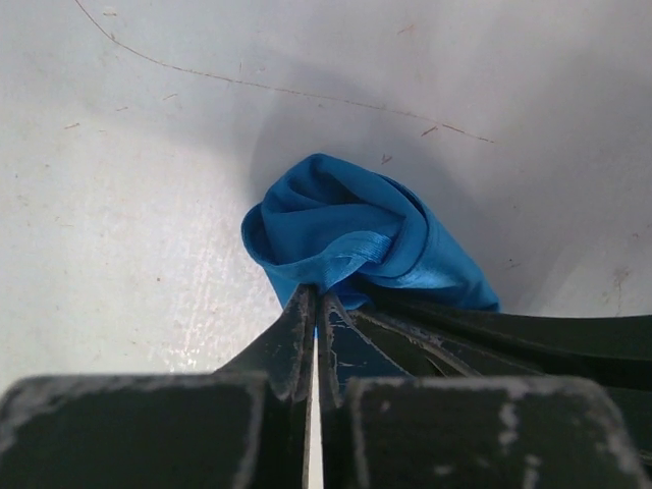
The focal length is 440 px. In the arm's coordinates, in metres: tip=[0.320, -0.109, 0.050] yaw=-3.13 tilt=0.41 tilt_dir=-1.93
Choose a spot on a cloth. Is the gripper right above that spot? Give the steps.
Cloth: at (340, 229)
Spot straight below the gripper: (304, 242)
Gap right in the picture ~ 0.008 m
Gap up in the picture ~ 0.022 m
Picture right, in the arm's axes = (cos(yaw), sin(yaw)) = (cos(-3.13), sin(-3.13)) = (-1.000, -0.012)
Picture up, in the arm's axes = (-sin(yaw), cos(yaw)) = (0.012, -1.000)
Move = gap right * picture right + gap up * picture up = 0.008 * (-1.000, -0.012) + 0.022 * (0.012, -1.000) = (-0.008, -0.022) m
Goal = tip + move = (0.320, -0.109) + (-0.008, -0.022) = (0.312, -0.131) m
Distance to move = sqrt((-0.008)**2 + (-0.022)**2) = 0.023 m
Lined up (within 0.02 m)? 0.023 >= 0.02, so no
